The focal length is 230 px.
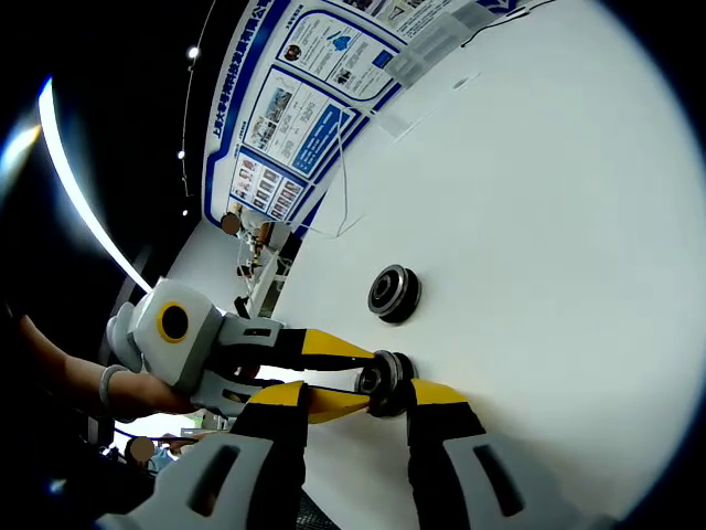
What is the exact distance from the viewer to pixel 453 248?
0.157 meters

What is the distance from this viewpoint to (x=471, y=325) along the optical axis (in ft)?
0.379

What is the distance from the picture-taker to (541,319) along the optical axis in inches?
3.17

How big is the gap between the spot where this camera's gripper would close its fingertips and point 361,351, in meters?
0.019

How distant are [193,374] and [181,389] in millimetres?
15

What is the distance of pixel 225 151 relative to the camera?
2.485m

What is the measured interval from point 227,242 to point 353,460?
4691mm

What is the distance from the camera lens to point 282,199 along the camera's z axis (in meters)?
3.092

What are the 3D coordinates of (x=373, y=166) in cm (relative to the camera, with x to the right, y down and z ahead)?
(3.7, -24.5, 49.4)

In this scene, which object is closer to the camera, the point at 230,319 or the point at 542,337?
the point at 542,337

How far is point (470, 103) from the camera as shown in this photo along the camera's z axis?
0.770 ft

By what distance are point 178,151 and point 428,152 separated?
3.336 metres

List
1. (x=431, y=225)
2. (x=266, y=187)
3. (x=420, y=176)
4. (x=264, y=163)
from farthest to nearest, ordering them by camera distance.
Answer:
(x=266, y=187), (x=264, y=163), (x=420, y=176), (x=431, y=225)

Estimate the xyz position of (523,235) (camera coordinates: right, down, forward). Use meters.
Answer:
(0.095, -0.022, 0.108)

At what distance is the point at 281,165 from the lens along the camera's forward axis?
257.5cm

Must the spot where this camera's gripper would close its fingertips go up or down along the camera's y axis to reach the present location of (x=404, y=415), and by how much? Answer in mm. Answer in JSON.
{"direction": "down", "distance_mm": 23}

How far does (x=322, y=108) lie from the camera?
1856mm

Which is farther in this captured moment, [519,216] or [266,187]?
[266,187]

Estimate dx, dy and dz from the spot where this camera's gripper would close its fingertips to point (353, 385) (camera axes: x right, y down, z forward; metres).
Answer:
(-0.007, 0.031, 0.052)

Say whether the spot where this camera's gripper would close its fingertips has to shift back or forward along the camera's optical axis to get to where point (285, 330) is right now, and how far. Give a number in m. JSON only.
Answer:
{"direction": "forward", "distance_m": 0.031}

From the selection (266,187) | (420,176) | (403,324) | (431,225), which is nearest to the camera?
(403,324)

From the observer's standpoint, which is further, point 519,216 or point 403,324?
point 403,324

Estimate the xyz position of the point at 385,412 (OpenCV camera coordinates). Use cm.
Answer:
(1.6, 8.1, 11.9)

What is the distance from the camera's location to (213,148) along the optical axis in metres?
2.459

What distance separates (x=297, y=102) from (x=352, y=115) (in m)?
0.581

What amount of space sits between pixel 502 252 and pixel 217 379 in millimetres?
201

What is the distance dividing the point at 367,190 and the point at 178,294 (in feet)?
1.231
